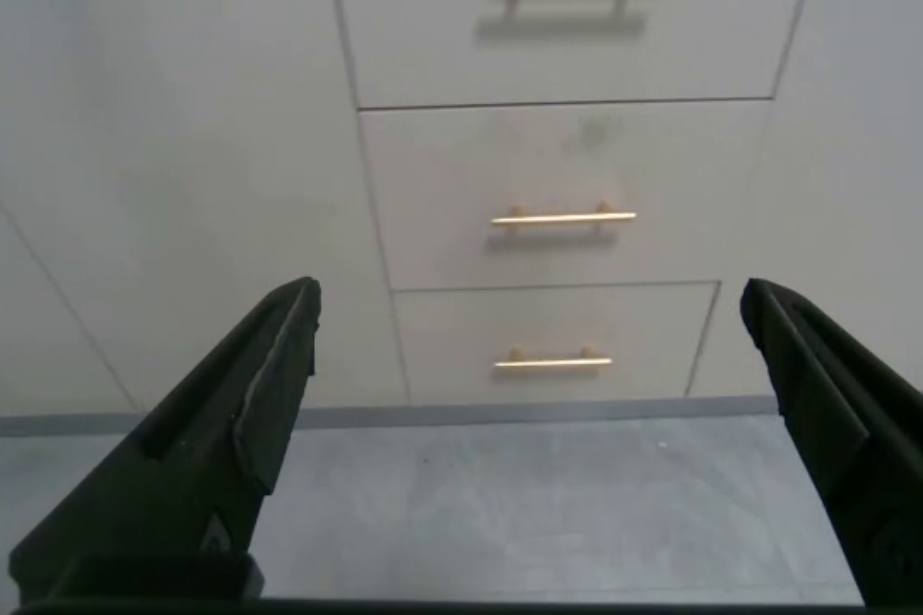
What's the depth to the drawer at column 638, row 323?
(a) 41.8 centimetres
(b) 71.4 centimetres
b
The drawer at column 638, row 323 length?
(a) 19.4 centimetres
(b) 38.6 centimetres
b
